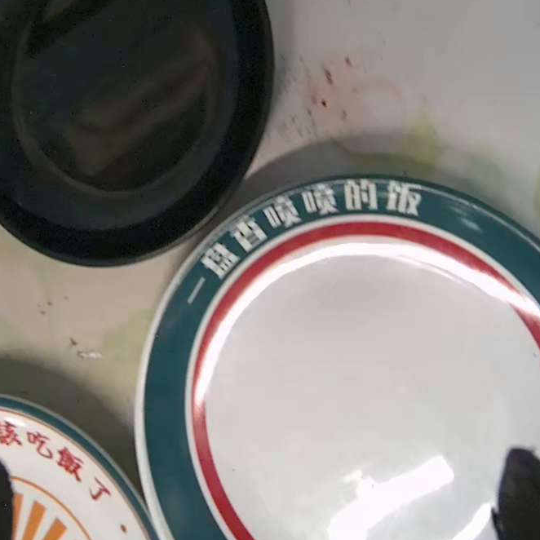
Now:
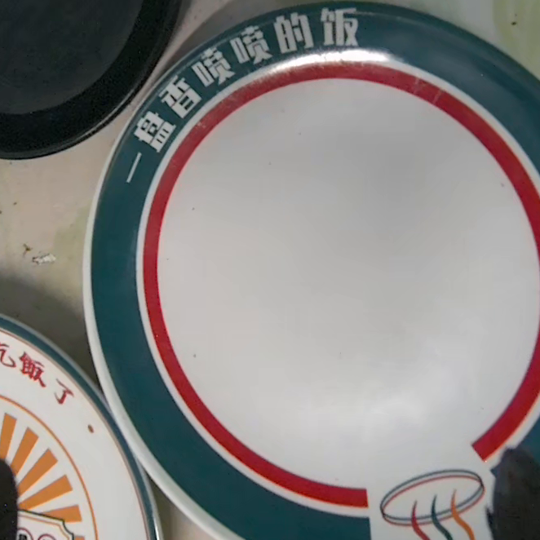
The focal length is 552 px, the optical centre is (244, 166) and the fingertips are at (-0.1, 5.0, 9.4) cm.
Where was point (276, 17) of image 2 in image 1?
[347, 180]
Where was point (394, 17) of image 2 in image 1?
[453, 197]
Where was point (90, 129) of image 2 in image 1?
[155, 249]
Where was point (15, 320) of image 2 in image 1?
[59, 416]
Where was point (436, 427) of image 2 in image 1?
out of view
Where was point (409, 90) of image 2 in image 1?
[459, 261]
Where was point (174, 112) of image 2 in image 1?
[240, 246]
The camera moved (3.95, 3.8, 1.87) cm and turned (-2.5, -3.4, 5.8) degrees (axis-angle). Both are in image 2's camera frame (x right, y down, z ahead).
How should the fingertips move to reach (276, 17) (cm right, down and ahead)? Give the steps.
Match in image 1: (347, 180)
Lens distortion: small, but non-square pixels can throw off triangulation
Depth by eye ≈ 18.4 cm
Right of the camera ≈ 1.1 cm
Down from the camera ≈ -4.7 cm
From the fingertips = (right, down, depth) - fingertips = (1.1, -4.7, 18.4) - (-0.1, 5.0, 9.4) = (1.2, -9.7, 9.0) cm
If I closed now, would that point be between the fingertips? no
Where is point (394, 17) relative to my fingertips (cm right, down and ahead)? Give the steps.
Match in image 1: (453, 197)
Lens distortion: small, but non-square pixels can throw off triangulation
Depth by eye ≈ 17.5 cm
Right of the camera ≈ 4.8 cm
Down from the camera ≈ -4.4 cm
From the fingertips = (right, down, depth) - fingertips = (4.8, -4.4, 17.5) - (-0.1, 5.0, 9.4) = (4.9, -9.4, 8.1) cm
If I closed now, would that point be between the fingertips? no
